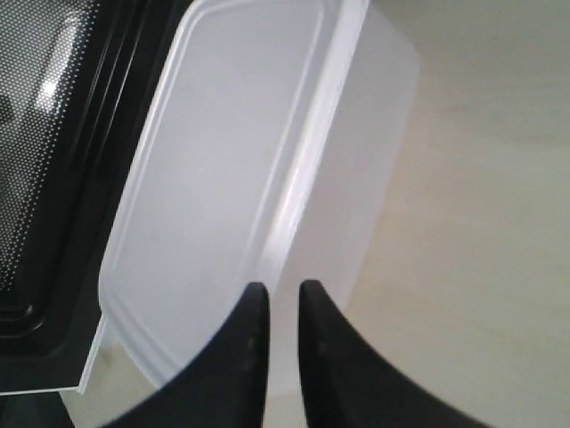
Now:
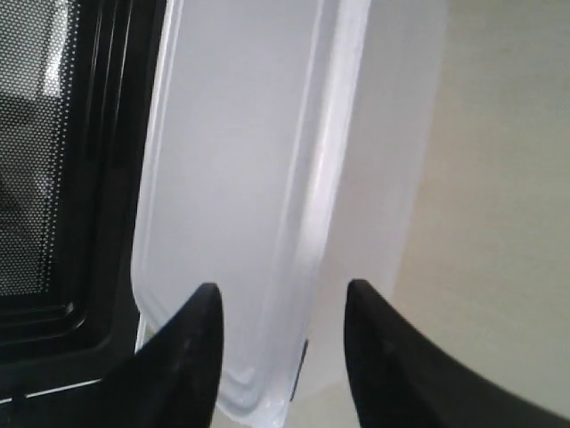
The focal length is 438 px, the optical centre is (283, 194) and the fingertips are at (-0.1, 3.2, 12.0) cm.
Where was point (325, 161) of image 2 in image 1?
[299, 176]
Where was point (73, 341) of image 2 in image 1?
[27, 346]
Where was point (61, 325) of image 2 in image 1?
[19, 326]
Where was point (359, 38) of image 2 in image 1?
[341, 79]
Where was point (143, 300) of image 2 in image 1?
[107, 300]
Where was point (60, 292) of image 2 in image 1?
[21, 294]
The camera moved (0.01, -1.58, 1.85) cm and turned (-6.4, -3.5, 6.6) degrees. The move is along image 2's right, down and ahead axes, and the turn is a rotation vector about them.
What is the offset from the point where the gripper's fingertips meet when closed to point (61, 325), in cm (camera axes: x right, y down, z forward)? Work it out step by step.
Match in image 1: (19, 326)
Lens distortion: small
Corrected for the turn = (19, 326) rotated by (6.4, 3.5, -6.6) degrees = (74, 297)
Disparity in y = 297 − 325 = -28 px
Pixels from centre = 297 − 194 = 103 px
Depth = (focal length × move down − pixels from centre × move ahead) ÷ disparity = (438 × (-1.58) − 103 × 1.85) ÷ (-28) = (-692.04 − 190.55) ÷ (-28) = -882.59 ÷ (-28) = 31.5 cm
Right of the camera ≈ -15.7 cm
Down from the camera ≈ 9.3 cm
Offset = (right, down, depth) − fingertips = (-15.7, 9.3, 31.5) − (-0.1, 3.2, 12.0) = (-15.6, 6.1, 19.5) cm
Would closing now pinch that exact spot? no
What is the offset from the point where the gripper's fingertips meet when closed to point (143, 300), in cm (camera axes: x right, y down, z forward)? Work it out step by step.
Match in image 1: (107, 300)
Lens distortion: small
Corrected for the turn = (107, 300) rotated by (6.4, 3.5, -6.6) degrees = (151, 265)
Disparity in y = 265 − 300 = -35 px
Pixels from centre = 265 − 194 = 71 px
Depth = (focal length × move down − pixels from centre × move ahead) ÷ disparity = (438 × (-1.58) − 71 × 1.85) ÷ (-35) = (-692.04 − 131.35) ÷ (-35) = -823.39 ÷ (-35) = 23.5 cm
Right of the camera = (x − centre x) × depth ÷ focal length = (143 − 283) × 23.5 ÷ 438 = -7.5 cm
Down from the camera = (y − centre y) × depth ÷ focal length = (300 − 194) × 23.5 ÷ 438 = 5.7 cm
Offset = (right, down, depth) − fingertips = (-7.5, 5.7, 23.5) − (-0.1, 3.2, 12.0) = (-7.4, 2.5, 11.5) cm
Would closing now pinch that exact spot? no
